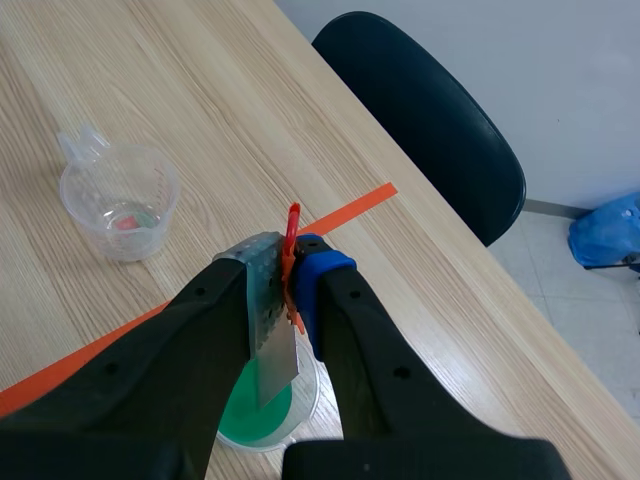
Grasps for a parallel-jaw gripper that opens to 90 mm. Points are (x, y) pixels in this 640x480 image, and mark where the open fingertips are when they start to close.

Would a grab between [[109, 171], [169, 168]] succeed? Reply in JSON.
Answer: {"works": false, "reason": "finger_hits_object"}

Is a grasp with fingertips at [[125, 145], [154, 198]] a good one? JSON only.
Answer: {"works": true}

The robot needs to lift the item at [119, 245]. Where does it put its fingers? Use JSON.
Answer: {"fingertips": [[47, 213], [103, 204]]}

